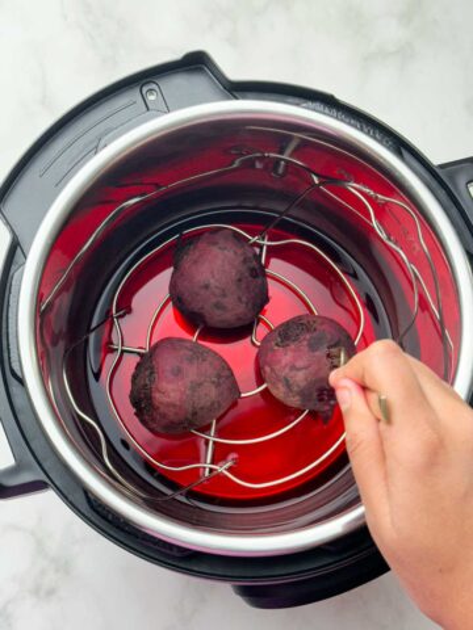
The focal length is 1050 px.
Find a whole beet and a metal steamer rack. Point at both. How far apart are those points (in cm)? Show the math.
Whole beet: at (181, 386), depth ≈ 61.9 cm
Metal steamer rack: at (260, 322), depth ≈ 69.7 cm
Offset across the image ≈ 6.1 cm
Depth offset = 69.7 − 61.9 = 7.8 cm
Distance = √(offset across the image² + depth offset²) = √(6.1² + 7.8²) = 9.9 cm
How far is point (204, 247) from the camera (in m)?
0.64
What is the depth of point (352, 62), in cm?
76.6
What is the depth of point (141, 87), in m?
0.60
